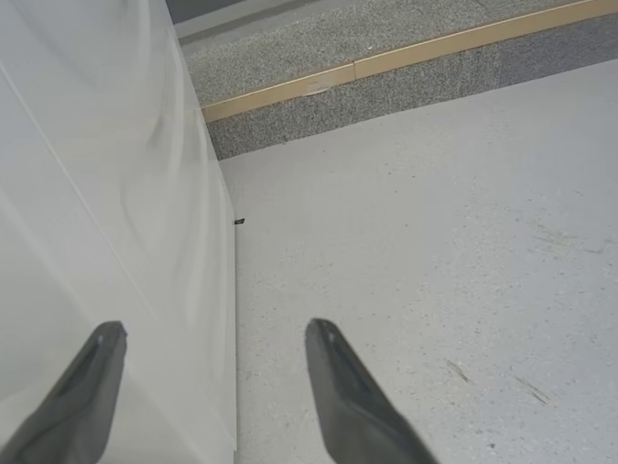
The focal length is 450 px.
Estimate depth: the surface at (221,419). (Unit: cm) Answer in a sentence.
From the viewpoint of this photo, the surface at (221,419) is 42.6 cm away.

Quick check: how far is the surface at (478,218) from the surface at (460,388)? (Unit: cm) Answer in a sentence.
The 3D distance between the surface at (478,218) and the surface at (460,388) comes to 29.3 cm.

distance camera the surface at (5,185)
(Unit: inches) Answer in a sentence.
The surface at (5,185) is at a depth of 7.1 in.

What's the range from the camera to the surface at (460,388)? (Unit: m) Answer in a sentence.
The depth of the surface at (460,388) is 0.539 m.

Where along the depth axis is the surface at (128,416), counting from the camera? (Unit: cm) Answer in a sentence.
In camera coordinates, the surface at (128,416) has a depth of 30.0 cm.

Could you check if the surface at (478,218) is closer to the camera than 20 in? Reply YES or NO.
NO

